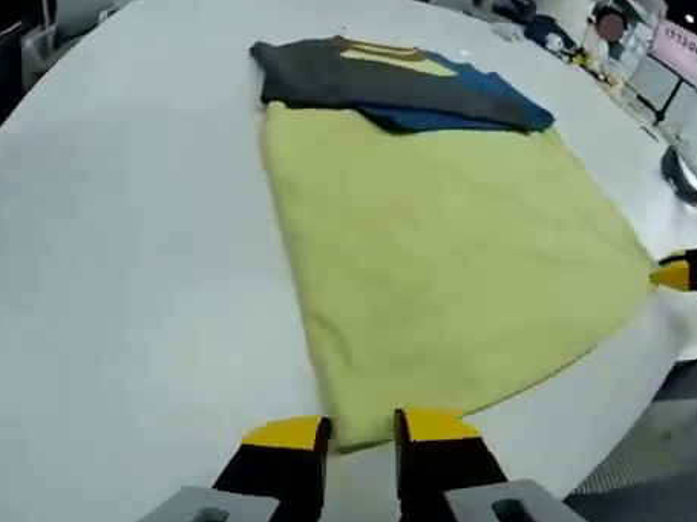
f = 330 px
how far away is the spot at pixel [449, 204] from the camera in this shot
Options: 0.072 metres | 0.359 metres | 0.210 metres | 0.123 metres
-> 0.210 metres
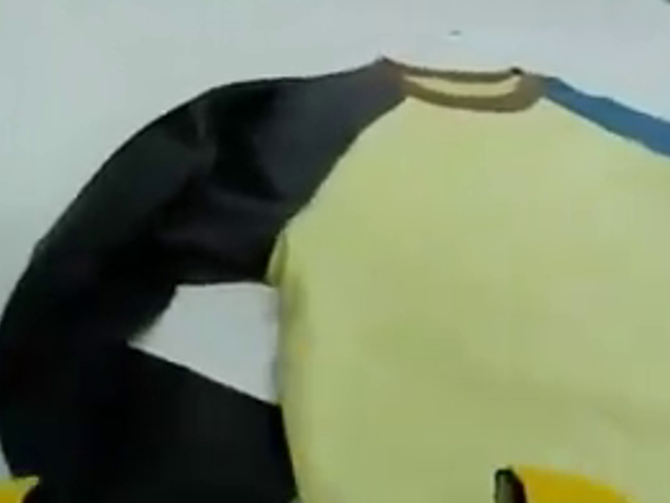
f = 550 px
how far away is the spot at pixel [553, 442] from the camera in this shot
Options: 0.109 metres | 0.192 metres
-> 0.192 metres
